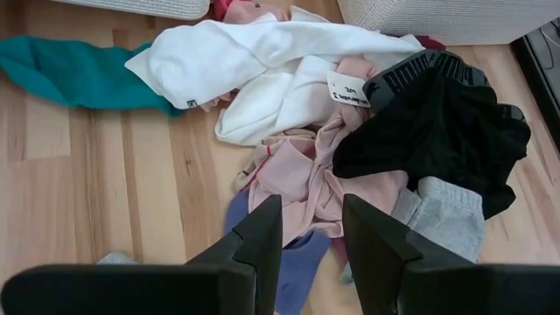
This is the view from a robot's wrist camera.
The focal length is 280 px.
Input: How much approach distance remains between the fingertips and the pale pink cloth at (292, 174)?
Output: Around 14.3 cm.
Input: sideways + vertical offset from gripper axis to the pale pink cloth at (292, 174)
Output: 0.3 cm to the left / 4.9 cm down.
